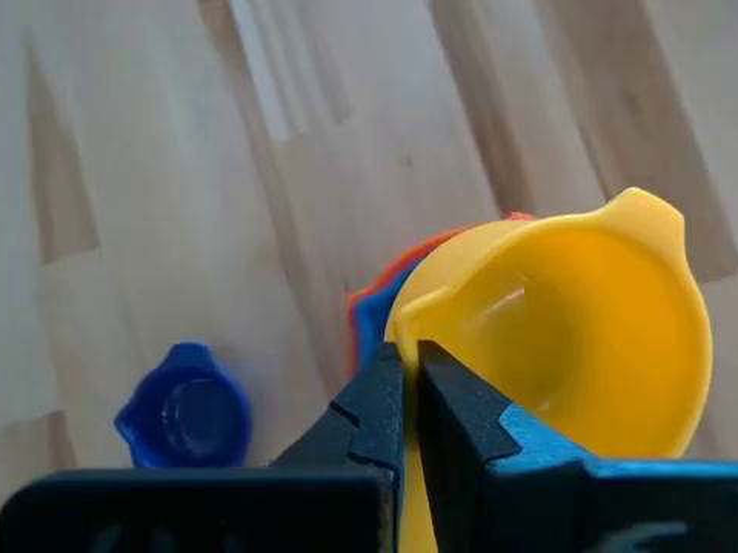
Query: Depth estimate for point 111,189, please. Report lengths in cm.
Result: approximately 24 centimeters
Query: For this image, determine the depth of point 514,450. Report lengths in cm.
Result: approximately 6 centimeters
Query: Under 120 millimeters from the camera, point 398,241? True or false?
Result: false
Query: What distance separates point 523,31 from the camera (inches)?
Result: approximately 9 inches
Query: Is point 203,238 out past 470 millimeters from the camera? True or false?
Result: false
